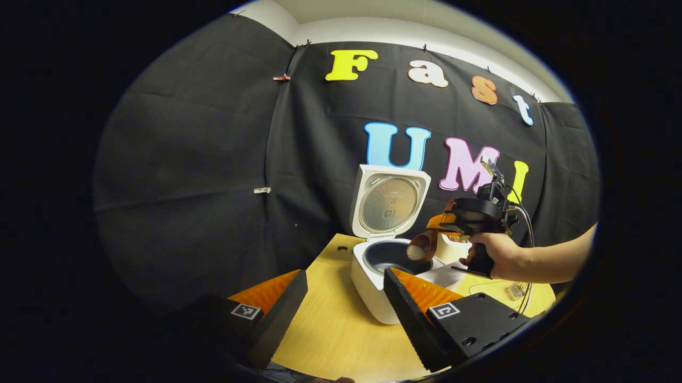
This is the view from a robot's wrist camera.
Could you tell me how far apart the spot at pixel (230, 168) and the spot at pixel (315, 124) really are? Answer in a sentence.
Taking depth into account, the spot at pixel (230, 168) and the spot at pixel (315, 124) are 48.4 centimetres apart.
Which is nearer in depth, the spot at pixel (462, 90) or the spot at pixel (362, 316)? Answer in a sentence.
In the comparison between the spot at pixel (462, 90) and the spot at pixel (362, 316), the closer to the camera is the spot at pixel (362, 316).
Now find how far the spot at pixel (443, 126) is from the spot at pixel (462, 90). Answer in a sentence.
The spot at pixel (443, 126) lies at a distance from the spot at pixel (462, 90) of about 33.8 centimetres.
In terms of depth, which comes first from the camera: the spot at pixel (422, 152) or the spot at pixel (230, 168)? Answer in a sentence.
Comparing the spot at pixel (422, 152) and the spot at pixel (230, 168), the smaller distance from the camera belongs to the spot at pixel (230, 168).
